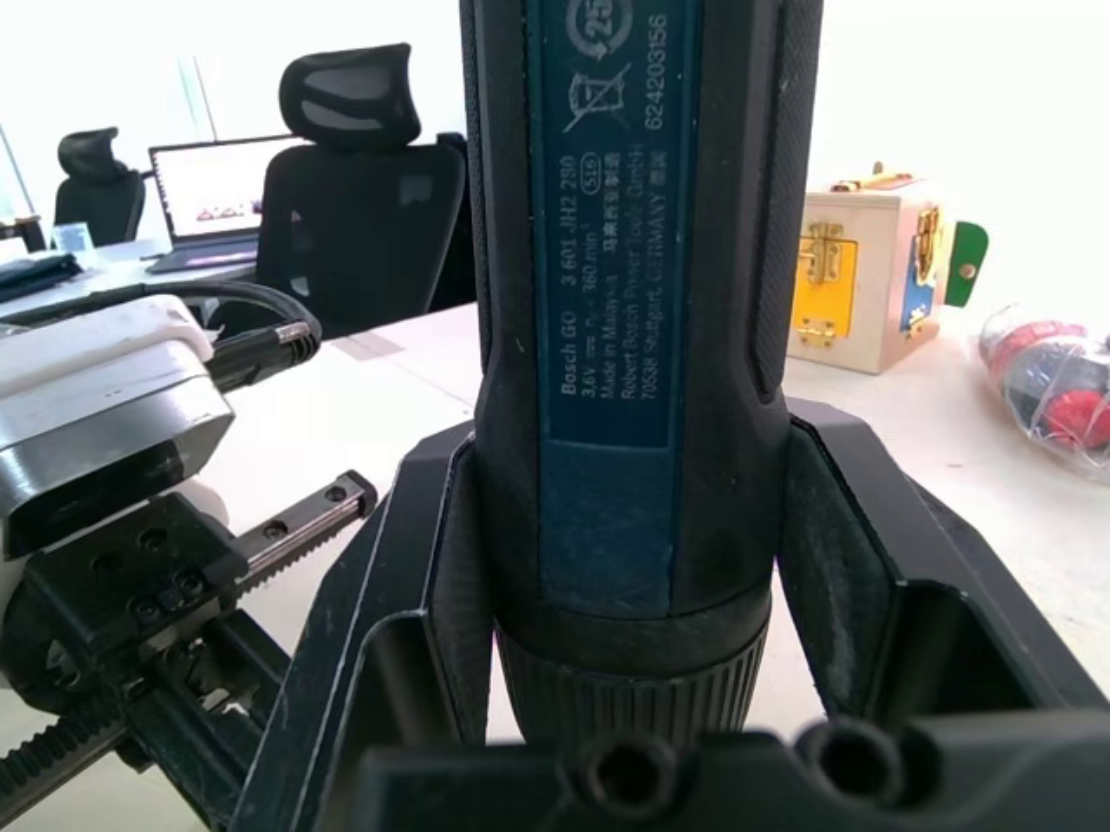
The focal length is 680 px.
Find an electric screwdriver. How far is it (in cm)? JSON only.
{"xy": [642, 125], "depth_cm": 6.2}
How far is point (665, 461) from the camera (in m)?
0.072
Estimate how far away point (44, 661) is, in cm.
14.0
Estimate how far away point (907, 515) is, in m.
0.065
